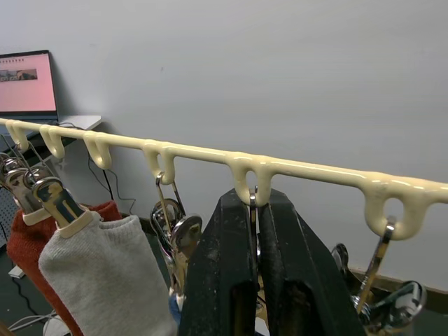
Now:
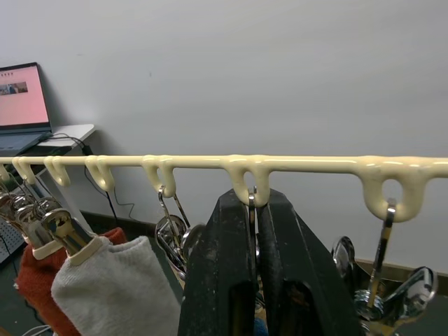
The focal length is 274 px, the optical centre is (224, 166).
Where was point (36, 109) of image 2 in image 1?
[44, 97]
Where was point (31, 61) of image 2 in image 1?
[43, 48]
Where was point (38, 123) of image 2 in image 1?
[45, 111]
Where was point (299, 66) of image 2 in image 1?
[312, 69]
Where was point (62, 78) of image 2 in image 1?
[72, 68]
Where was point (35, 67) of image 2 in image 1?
[46, 55]
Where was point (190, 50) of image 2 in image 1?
[204, 47]
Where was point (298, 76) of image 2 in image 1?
[311, 80]
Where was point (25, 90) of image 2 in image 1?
[35, 77]
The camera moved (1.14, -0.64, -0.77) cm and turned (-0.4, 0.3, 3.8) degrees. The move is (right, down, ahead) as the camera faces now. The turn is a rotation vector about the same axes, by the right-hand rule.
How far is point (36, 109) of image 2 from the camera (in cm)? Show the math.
In image 1: (44, 97)
Lens distortion: small
With the camera's turn undone = (44, 97) rotated by (0.4, -0.3, -3.8) degrees = (37, 107)
Shift in y = 107 - 109 = -2 px, too small to triangulate
Depth ≈ 95.1 cm
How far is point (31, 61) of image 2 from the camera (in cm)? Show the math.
In image 1: (43, 48)
Lens distortion: small
With the camera's turn undone = (43, 48) rotated by (0.4, -0.3, -3.8) degrees = (33, 58)
Shift in y = 58 - 61 = -3 px, too small to triangulate
Depth ≈ 89.9 cm
